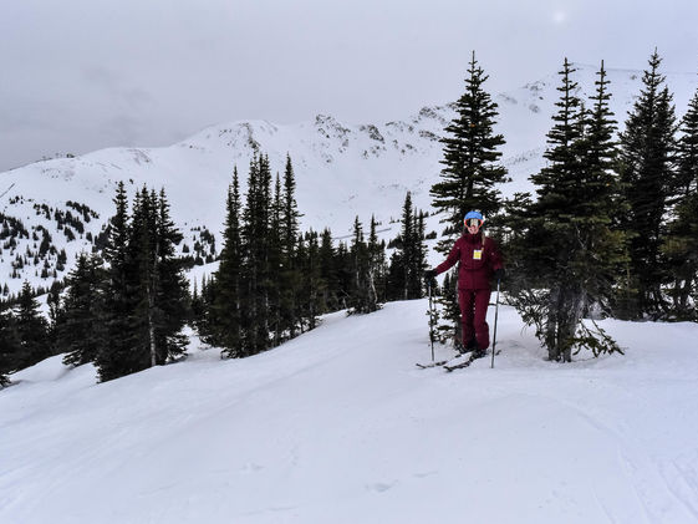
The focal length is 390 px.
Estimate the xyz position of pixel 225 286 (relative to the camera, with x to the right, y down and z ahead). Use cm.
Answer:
(-992, 200, 3116)

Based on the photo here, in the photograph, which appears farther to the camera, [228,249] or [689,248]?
[228,249]

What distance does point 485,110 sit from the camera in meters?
12.5

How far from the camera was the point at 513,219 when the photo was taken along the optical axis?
28.8 feet

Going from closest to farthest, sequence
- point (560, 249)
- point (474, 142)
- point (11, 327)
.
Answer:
1. point (560, 249)
2. point (474, 142)
3. point (11, 327)

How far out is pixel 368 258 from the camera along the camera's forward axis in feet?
129

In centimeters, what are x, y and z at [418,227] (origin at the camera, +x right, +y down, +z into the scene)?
(1029, -516, 5763)

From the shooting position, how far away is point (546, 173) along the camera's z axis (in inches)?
339

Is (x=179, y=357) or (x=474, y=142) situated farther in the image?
(x=179, y=357)

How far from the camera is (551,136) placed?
28.6 feet

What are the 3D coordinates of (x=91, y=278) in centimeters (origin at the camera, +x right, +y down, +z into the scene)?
(-2776, 173, 4142)

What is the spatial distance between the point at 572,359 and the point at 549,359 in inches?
17.8

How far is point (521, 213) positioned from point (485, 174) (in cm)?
348

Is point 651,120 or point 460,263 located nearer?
point 460,263

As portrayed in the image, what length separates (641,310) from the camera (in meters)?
21.0

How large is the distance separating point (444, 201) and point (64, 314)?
6175 centimetres

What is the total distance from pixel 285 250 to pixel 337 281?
19692 mm

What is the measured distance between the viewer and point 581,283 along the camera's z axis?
27.0 feet

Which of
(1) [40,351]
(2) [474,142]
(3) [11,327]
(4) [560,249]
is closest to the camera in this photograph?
(4) [560,249]

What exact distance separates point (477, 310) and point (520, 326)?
480cm

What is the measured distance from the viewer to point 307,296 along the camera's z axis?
36.6 metres

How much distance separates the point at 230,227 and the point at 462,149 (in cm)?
2169

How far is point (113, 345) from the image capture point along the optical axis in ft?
97.4
